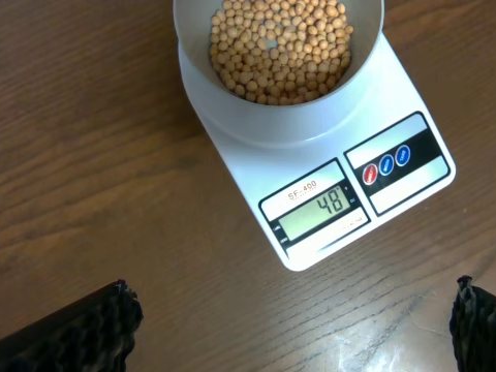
Q1. Find the distance between the white scale at column 328, row 184 and the camera. Measure in m.
A1. 0.249 m

Q2. Say whether the display at column 322, row 208 is less than 0.2 m from the pincer tips. (Y/N)
A2. Y

Q3. Is the white scale at column 328, row 184 left or right of the gripper, and by how much, in m?
A3. right: 0.024 m

